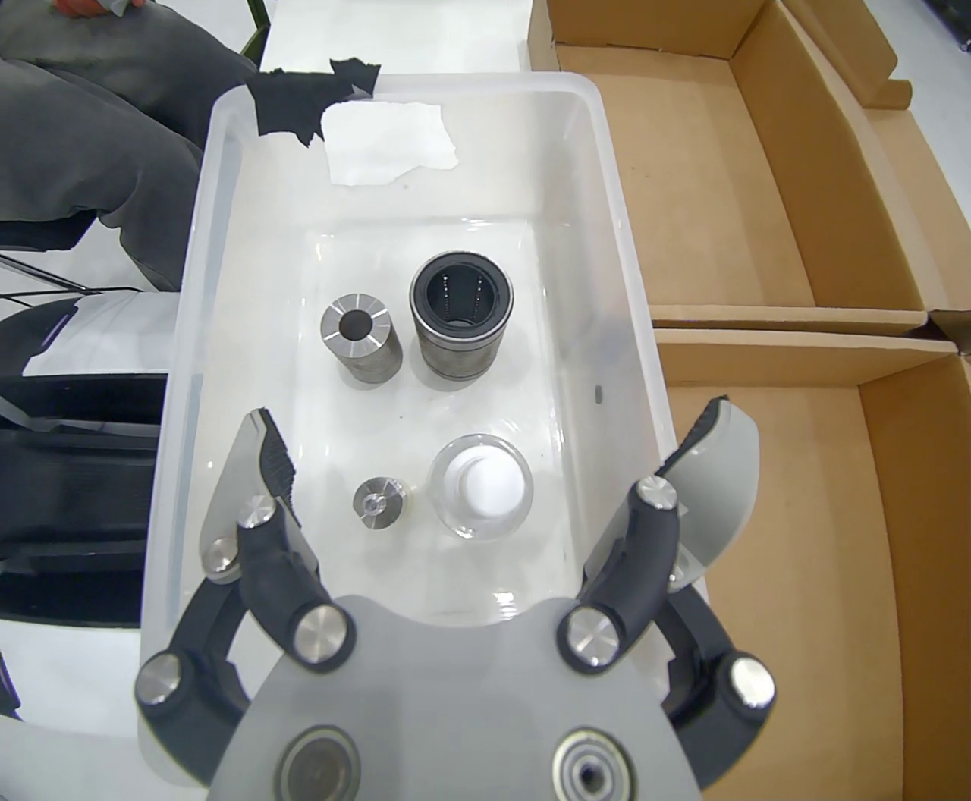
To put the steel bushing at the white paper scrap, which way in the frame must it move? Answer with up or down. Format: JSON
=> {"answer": "up"}
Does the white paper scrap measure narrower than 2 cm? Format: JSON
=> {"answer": false}
